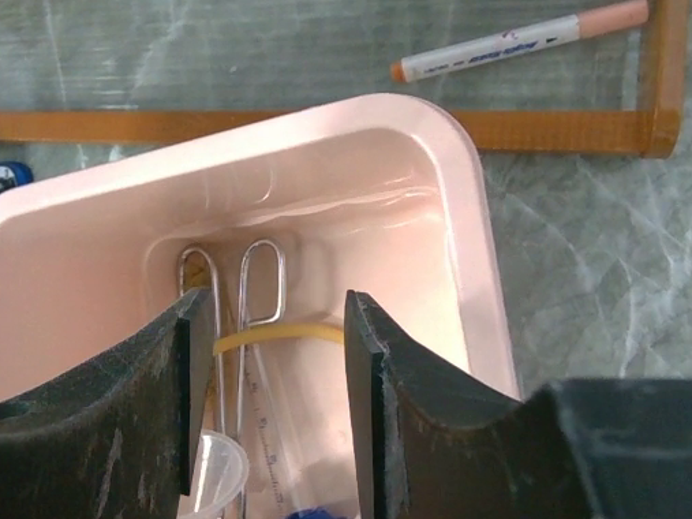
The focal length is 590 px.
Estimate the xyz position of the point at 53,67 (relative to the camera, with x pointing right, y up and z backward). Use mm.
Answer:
(-210, 137, -402)

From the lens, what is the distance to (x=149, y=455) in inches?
3.54

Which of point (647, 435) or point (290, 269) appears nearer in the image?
point (647, 435)

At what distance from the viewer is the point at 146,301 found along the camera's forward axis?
0.332 metres

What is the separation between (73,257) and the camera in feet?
0.896

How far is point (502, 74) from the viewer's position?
32.2cm

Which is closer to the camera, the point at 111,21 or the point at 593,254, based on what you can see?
the point at 593,254

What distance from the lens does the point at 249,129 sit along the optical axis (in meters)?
0.206

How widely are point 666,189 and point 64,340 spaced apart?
0.302 meters

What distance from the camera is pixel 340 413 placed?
0.341 m

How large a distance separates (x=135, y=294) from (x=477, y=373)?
20.7 cm

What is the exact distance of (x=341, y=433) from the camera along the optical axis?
13.44 inches

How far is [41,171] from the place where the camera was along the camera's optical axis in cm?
40.6

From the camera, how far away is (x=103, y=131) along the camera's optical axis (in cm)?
36.5

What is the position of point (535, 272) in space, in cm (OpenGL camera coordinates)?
(9.9, -0.6, -32.1)

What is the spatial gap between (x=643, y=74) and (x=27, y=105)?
393mm

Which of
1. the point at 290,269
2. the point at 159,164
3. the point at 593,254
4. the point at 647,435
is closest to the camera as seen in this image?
the point at 647,435

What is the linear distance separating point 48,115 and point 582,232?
1.099 ft

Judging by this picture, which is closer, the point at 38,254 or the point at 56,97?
the point at 38,254

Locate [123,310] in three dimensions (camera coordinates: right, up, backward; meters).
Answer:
(-0.120, -0.027, -0.311)

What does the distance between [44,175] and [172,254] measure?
0.460 feet

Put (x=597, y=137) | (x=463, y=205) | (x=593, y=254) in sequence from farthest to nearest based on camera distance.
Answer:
(x=593, y=254) > (x=597, y=137) > (x=463, y=205)

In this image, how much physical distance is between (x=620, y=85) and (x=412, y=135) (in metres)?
0.173
